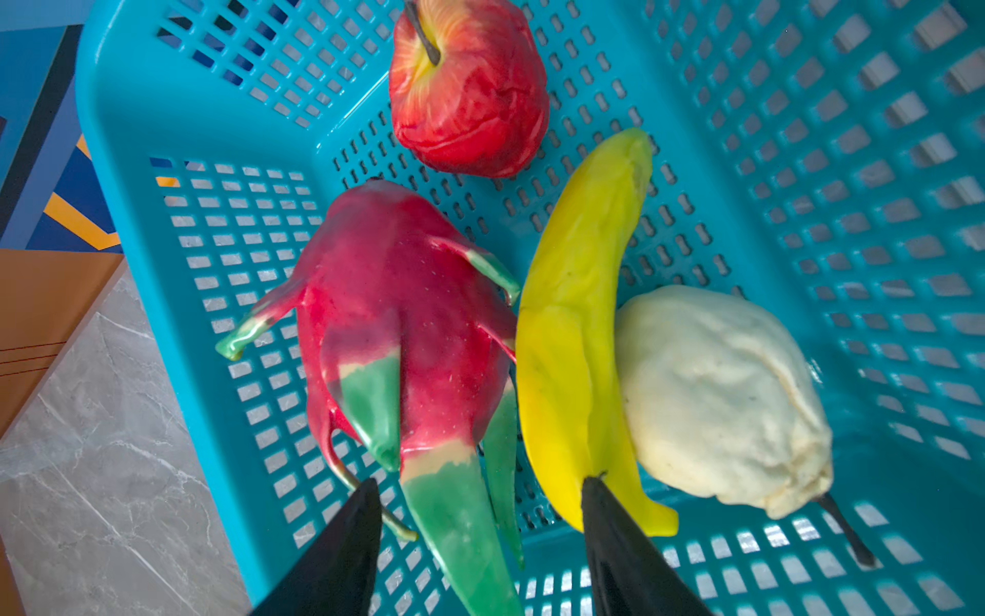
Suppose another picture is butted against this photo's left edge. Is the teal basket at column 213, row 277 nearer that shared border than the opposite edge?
yes

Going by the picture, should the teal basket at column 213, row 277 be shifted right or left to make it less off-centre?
right

